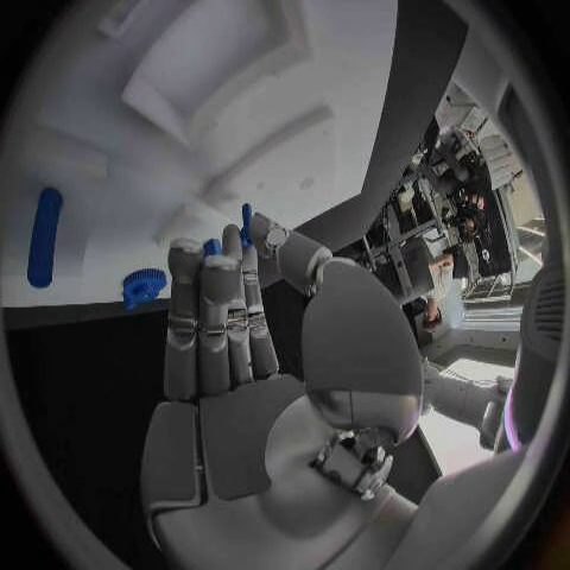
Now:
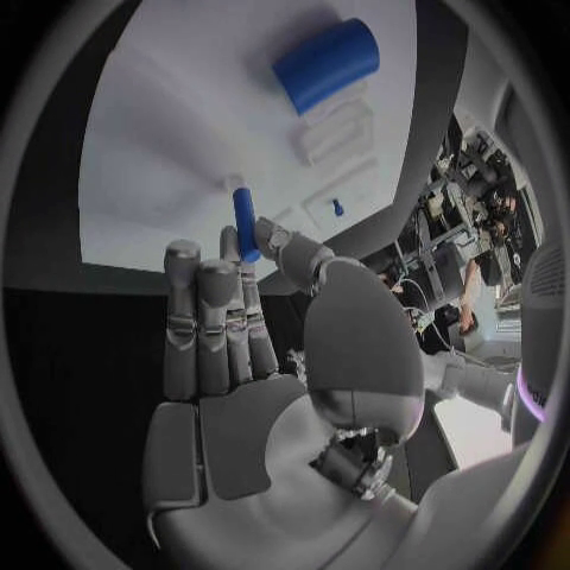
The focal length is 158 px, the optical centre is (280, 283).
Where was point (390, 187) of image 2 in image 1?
[357, 168]
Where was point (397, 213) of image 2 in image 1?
[368, 206]
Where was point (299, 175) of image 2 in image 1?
[169, 150]
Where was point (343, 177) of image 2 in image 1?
[266, 144]
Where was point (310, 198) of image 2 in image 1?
[213, 189]
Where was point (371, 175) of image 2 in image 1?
[322, 142]
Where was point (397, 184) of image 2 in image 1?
[367, 166]
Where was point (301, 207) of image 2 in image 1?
[202, 204]
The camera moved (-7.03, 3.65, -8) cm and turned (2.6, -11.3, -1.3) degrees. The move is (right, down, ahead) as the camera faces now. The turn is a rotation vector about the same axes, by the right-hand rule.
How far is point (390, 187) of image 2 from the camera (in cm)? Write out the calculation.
Same point in image 1: (357, 168)
Lens distortion: too large to triangulate
Estimated depth ≈ 22.1 cm
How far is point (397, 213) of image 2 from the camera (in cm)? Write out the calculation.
Same point in image 1: (368, 206)
Lens distortion: too large to triangulate
Estimated depth ≈ 33.0 cm
